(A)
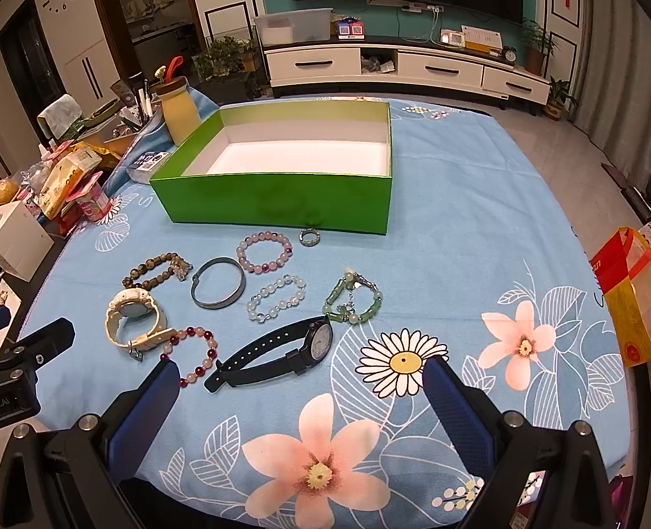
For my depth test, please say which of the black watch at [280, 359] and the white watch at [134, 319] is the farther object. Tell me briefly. The white watch sits farther back.
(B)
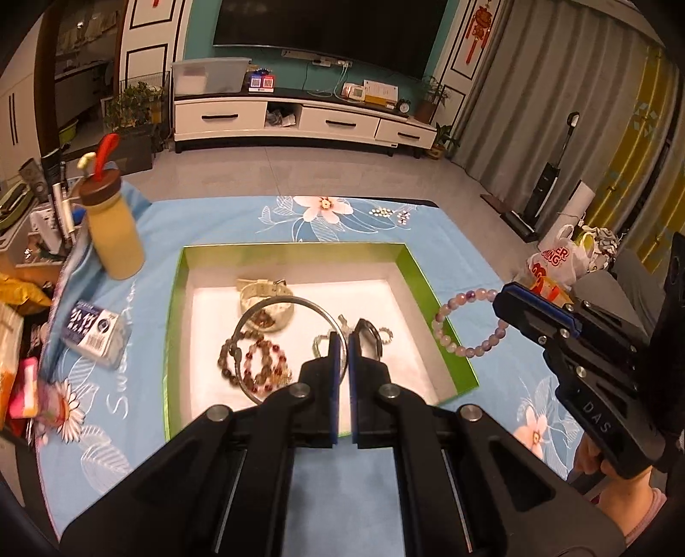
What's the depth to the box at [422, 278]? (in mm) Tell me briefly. Estimated at 308 mm.
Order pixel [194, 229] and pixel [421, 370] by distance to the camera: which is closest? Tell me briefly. Pixel [421, 370] is in front.
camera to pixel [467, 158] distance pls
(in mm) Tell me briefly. 2357 mm, roughly.
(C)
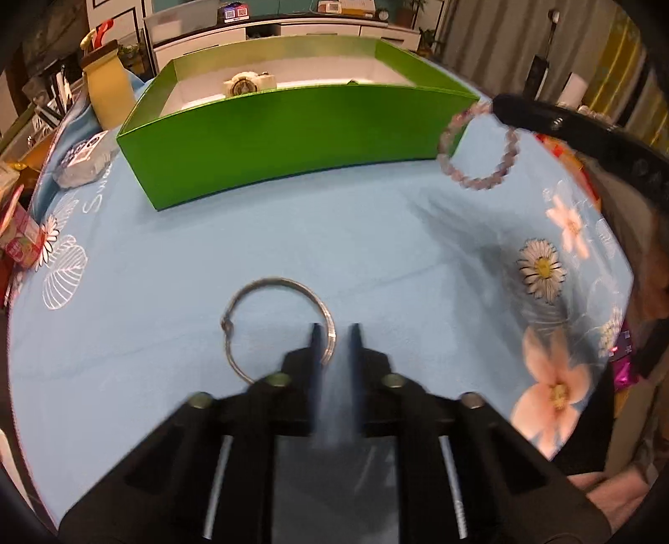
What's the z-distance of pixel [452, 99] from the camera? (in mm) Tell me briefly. It's 159 mm away.
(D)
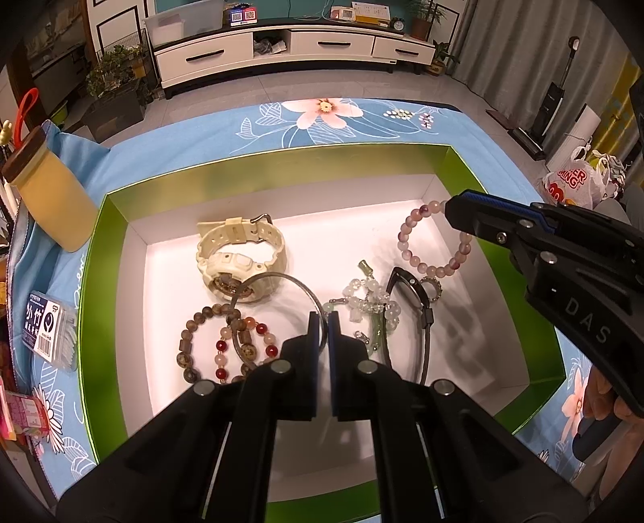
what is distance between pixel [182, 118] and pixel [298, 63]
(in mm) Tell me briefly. roughly 865 mm
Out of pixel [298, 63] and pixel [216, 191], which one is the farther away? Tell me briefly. Pixel [298, 63] is the farther one.
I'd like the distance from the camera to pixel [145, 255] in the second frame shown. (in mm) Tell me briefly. Its depth is about 308 mm.
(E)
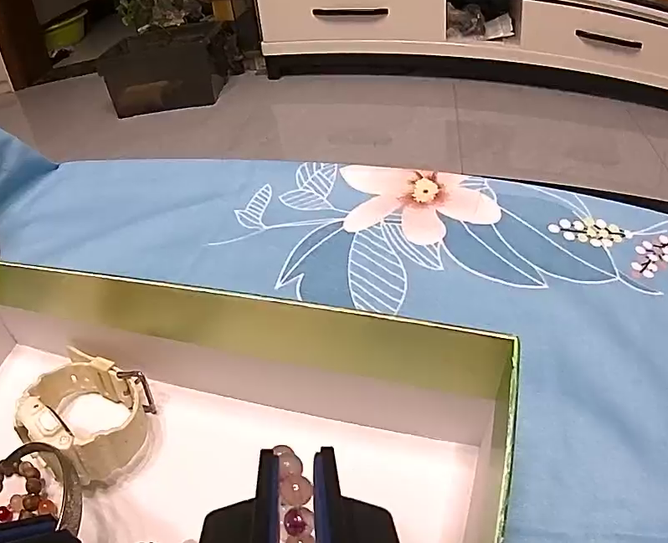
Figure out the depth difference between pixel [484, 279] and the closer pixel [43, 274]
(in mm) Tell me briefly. It's 80 mm farther away.
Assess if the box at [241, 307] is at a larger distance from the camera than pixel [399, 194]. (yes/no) no
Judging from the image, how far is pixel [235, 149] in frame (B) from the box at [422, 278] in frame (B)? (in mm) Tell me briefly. The distance is about 1700 mm.
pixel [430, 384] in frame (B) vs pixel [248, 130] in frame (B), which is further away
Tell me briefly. Pixel [248, 130] in frame (B), it's more distant.
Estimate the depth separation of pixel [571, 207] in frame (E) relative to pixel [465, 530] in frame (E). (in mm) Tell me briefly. Something like 156 mm.
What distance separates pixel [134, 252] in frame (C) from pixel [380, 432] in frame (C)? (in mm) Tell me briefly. ~187 mm
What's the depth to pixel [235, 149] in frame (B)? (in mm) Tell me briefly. It's 1541 mm away.
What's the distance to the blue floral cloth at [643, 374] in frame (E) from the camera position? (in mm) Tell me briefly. Approximately 234 mm.
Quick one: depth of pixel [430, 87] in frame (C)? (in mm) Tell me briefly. I'd estimate 210 mm.
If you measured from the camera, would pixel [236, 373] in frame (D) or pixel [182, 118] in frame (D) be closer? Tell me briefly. Pixel [236, 373] in frame (D) is nearer the lens.
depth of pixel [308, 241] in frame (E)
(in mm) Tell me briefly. That's 328 mm.
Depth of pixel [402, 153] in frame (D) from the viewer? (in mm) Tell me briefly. Estimated at 173 mm.
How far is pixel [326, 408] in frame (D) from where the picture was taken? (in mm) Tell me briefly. Looks like 141 mm.
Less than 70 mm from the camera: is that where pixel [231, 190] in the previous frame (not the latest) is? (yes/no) no
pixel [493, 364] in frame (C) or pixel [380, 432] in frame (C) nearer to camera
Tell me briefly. It looks like pixel [380, 432] in frame (C) is nearer.
